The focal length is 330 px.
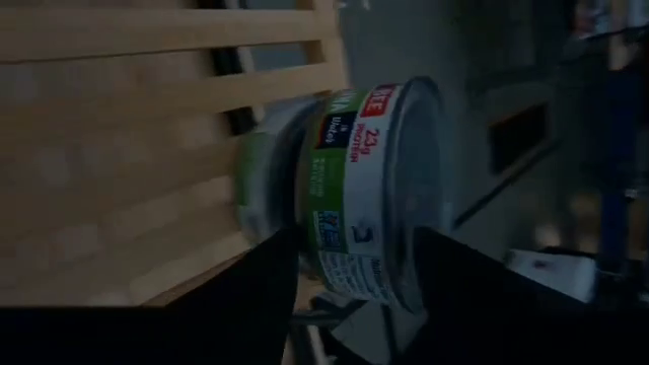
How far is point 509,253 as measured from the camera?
2.810m

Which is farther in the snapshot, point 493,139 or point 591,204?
point 591,204

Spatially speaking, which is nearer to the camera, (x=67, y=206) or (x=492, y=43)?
(x=67, y=206)

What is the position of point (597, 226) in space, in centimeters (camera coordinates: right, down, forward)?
(313.5, 48.2, 374.9)

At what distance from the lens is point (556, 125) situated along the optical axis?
3.485 metres

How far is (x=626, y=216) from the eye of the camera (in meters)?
3.472

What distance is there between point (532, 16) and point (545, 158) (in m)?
1.514

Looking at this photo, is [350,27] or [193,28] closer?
[193,28]

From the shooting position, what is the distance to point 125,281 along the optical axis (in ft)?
0.396

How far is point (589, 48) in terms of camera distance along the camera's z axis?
202.4 cm

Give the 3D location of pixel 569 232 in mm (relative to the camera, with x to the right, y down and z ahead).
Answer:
(2825, 556, 3776)

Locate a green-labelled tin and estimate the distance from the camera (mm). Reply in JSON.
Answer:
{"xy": [354, 193], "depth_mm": 102}

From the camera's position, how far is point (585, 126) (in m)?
3.784

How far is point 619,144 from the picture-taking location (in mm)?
3252

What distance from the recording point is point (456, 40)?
209.6cm

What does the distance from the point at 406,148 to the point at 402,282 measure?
0.043 metres

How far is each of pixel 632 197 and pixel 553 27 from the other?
7.533ft

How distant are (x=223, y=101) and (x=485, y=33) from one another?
268.0 centimetres
